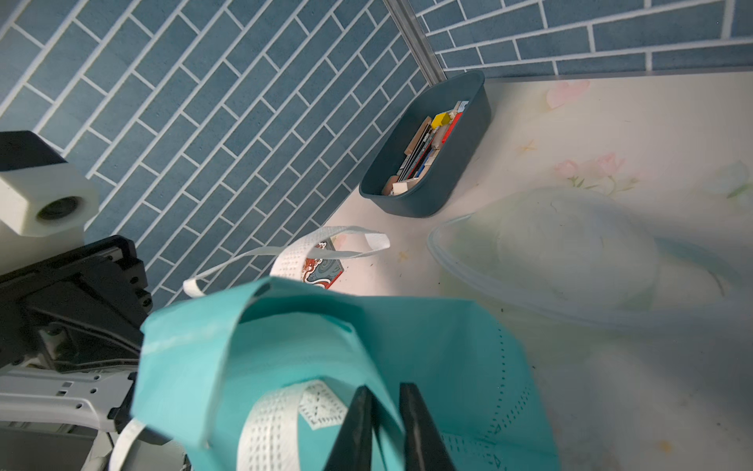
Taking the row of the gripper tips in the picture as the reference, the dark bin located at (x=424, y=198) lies above it.
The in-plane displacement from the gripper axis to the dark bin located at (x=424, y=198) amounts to 0.063 m to the right and 0.030 m down.
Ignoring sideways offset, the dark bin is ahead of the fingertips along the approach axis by 0.313 m.
